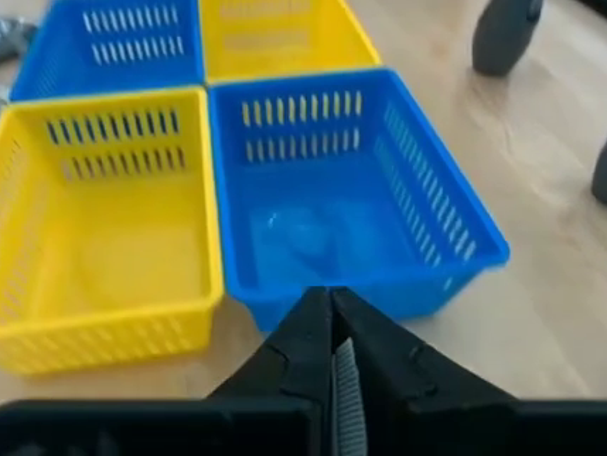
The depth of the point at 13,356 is 17.3 centimeters.
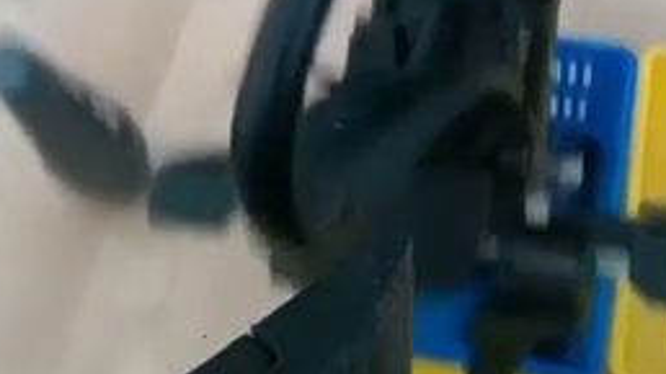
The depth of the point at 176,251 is 41.9 centimeters.
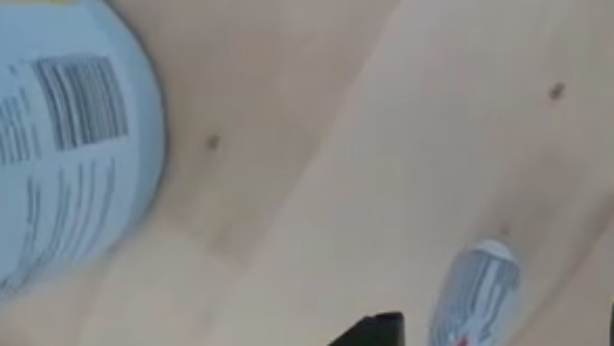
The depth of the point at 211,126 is 24.0 centimeters.
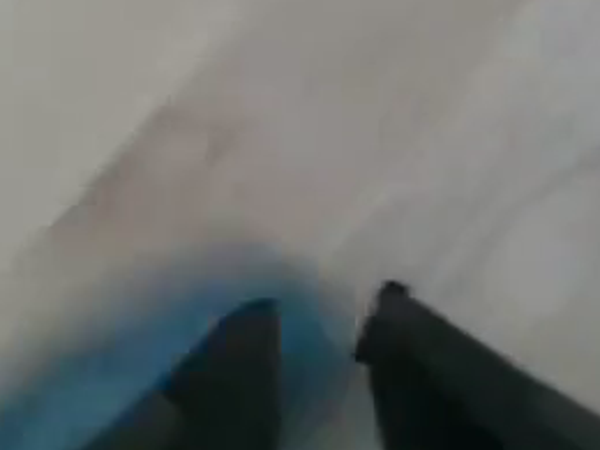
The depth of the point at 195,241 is 16.4 centimeters.
